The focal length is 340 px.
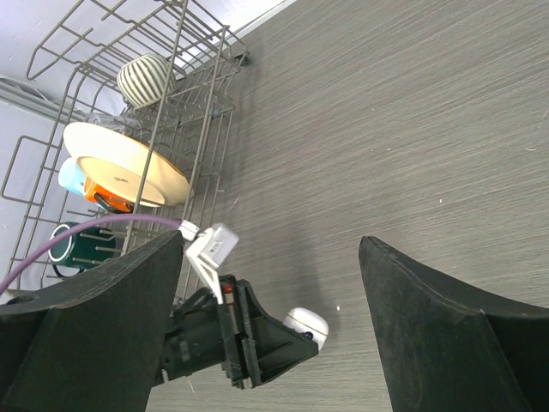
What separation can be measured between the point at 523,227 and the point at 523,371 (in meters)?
0.329

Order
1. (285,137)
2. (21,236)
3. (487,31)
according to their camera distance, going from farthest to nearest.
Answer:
(21,236) > (285,137) > (487,31)

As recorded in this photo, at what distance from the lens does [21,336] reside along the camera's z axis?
0.057 meters

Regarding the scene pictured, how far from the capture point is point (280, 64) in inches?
21.95

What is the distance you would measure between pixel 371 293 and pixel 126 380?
0.090 m

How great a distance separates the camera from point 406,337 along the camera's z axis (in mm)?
97

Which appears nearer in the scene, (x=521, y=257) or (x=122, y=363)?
(x=122, y=363)

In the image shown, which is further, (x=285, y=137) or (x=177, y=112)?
(x=177, y=112)

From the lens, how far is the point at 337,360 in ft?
1.290

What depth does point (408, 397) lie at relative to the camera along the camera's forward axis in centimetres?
9.5

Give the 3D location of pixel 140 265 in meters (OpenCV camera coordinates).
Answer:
(-0.043, 0.019, 0.106)

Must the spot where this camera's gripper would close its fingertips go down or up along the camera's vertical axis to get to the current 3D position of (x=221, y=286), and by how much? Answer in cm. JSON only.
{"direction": "down", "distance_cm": 5.8}

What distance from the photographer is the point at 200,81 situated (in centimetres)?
66.3

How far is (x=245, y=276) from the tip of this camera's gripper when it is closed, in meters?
0.364

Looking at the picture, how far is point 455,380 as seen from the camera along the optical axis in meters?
0.071

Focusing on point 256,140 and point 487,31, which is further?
point 256,140

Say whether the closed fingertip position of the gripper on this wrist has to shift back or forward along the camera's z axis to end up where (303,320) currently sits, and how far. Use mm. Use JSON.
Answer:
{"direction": "forward", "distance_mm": 216}

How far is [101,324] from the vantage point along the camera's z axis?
0.083 metres

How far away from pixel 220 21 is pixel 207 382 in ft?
2.051

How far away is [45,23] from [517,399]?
0.818 meters

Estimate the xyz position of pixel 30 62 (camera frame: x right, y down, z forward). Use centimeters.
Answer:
(-48.4, -28.3, 65.6)

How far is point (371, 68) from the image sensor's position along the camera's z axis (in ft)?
1.497

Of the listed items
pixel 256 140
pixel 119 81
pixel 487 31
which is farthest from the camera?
pixel 119 81

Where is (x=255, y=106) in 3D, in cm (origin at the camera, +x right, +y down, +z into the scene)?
(-3.5, -16.9, 57.0)

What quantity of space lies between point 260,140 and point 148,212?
259 millimetres

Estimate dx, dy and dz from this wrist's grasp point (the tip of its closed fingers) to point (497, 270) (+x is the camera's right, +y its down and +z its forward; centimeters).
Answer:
(21.9, 4.6, 17.4)

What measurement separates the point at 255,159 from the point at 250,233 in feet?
0.394
